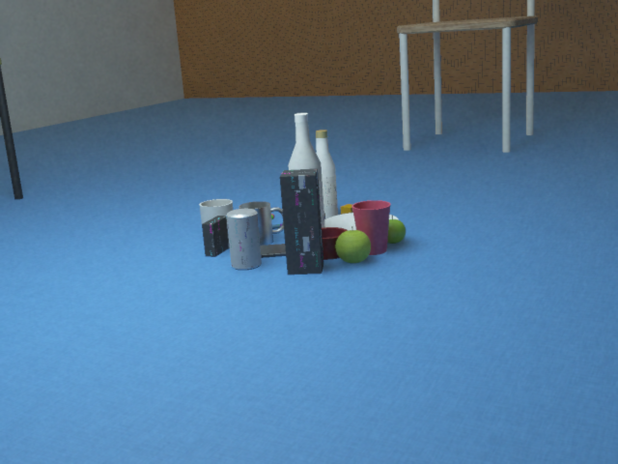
Point (x=256, y=344) or the can at (x=243, y=239), farther from camera?
[a] the can at (x=243, y=239)
[b] point (x=256, y=344)
Answer: a
Depth reading at the cup at (x=373, y=223)?
[a] 465 cm
[b] 165 cm
[c] 277 cm
Answer: b
The box at (x=215, y=236) and point (x=475, y=5): which is further from the camera?
[a] the box at (x=215, y=236)
[b] point (x=475, y=5)
Answer: b
Measure the box at (x=215, y=236) to the cup at (x=373, y=223), straight line.
[a] 71 cm
[b] 265 cm
[c] 36 cm
[d] 137 cm
Answer: c
Which of these two is further from the camera: point (x=530, y=77), point (x=204, y=203)?
[a] point (x=530, y=77)
[b] point (x=204, y=203)
Answer: a
point (x=422, y=186) or point (x=371, y=246) nearer to camera
[a] point (x=371, y=246)
[b] point (x=422, y=186)
Answer: a
